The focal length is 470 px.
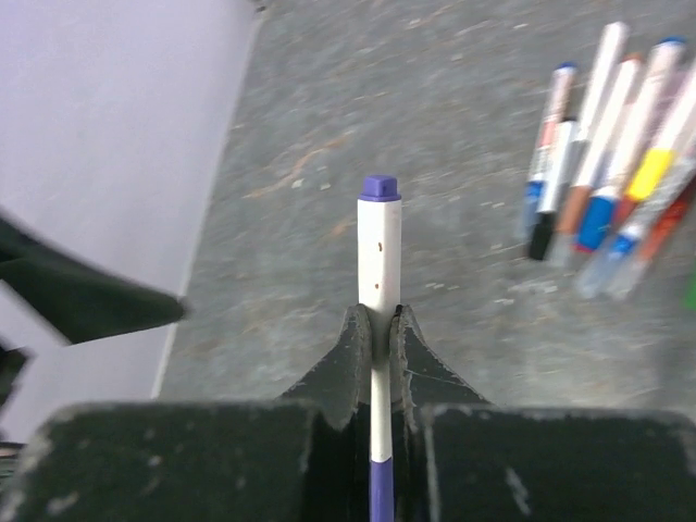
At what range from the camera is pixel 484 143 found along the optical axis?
368 mm

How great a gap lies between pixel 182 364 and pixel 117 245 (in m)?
0.192

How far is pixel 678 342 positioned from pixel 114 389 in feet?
2.205

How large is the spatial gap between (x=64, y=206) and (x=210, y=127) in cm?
23.2

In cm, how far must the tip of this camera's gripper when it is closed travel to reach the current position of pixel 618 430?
11.8

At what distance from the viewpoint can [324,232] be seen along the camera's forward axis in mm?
476

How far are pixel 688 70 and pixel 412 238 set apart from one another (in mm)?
223

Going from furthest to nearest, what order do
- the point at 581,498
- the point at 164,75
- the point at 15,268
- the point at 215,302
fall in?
the point at 164,75
the point at 215,302
the point at 15,268
the point at 581,498

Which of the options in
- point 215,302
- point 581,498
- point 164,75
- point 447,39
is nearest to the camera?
point 581,498

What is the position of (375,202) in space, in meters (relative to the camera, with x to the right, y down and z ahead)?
(0.008, -0.016, 0.129)

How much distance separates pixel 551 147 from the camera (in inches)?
12.46

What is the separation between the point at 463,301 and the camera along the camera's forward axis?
348mm

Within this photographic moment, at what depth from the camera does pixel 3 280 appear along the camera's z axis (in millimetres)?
241

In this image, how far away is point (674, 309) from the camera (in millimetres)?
251

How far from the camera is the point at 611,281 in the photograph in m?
0.272

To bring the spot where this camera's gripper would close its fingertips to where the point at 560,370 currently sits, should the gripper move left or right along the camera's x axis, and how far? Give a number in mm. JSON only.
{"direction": "right", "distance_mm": 123}

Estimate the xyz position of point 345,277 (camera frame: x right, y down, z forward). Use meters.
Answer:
(-0.002, 0.016, 0.440)

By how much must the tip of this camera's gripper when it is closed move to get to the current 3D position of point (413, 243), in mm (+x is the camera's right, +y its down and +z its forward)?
(44, -32, 245)

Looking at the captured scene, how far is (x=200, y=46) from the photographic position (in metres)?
0.718

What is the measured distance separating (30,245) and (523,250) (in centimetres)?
28.9

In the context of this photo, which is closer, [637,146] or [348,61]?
[637,146]

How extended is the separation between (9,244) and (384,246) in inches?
7.69

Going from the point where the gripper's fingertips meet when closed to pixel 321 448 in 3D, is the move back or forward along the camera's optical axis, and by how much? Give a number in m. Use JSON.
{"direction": "back", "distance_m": 0.106}

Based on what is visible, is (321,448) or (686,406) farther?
(686,406)

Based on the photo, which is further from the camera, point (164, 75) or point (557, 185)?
point (164, 75)

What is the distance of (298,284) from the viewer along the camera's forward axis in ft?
1.589

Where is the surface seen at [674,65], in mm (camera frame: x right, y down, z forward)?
(203, -121, 273)
